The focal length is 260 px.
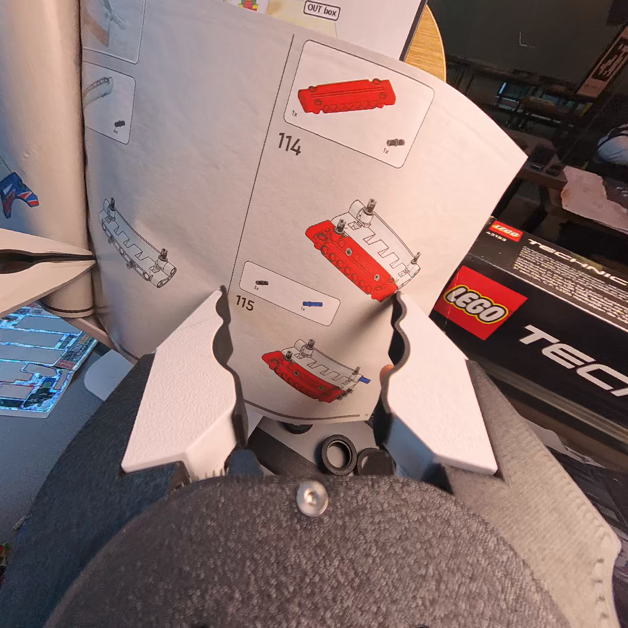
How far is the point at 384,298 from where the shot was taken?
13.1 cm

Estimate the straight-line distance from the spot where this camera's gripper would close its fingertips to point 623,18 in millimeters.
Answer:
3624

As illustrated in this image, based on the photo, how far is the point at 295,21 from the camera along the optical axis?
109mm

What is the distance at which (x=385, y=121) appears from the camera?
10.5 cm

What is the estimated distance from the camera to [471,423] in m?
0.067

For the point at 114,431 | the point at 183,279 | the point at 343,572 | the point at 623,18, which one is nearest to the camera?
the point at 343,572

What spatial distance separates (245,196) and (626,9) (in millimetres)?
3496

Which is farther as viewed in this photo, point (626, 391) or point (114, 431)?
point (626, 391)

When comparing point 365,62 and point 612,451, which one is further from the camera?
point 612,451

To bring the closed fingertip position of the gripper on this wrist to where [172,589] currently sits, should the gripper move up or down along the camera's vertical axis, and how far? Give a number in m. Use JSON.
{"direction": "down", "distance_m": 0.056}

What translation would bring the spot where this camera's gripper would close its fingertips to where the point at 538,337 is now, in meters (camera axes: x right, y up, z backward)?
(0.134, -0.029, -0.005)

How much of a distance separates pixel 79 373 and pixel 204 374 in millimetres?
374

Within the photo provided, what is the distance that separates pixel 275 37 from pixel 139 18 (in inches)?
2.68

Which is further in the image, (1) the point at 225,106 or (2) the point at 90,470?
(1) the point at 225,106

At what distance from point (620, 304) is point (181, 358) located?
221 millimetres

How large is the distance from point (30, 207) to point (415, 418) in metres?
0.236

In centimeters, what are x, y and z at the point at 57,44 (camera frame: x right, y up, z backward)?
(-13.0, 13.6, -13.3)

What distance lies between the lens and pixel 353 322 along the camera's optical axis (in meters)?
0.105

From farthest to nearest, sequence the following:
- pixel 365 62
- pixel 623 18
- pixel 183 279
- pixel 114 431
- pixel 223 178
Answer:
pixel 623 18
pixel 183 279
pixel 223 178
pixel 365 62
pixel 114 431

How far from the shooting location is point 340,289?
13.1cm

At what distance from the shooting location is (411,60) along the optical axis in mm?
104

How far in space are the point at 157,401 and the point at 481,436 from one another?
0.273 feet

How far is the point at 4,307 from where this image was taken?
142 millimetres

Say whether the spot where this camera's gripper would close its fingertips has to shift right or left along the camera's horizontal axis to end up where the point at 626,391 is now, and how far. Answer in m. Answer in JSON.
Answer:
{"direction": "right", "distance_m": 0.169}

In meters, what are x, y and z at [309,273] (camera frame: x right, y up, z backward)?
(-0.002, 0.020, -0.131)

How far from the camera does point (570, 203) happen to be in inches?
41.07

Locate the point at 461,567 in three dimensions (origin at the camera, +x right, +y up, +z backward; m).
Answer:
(0.023, -0.040, -0.041)
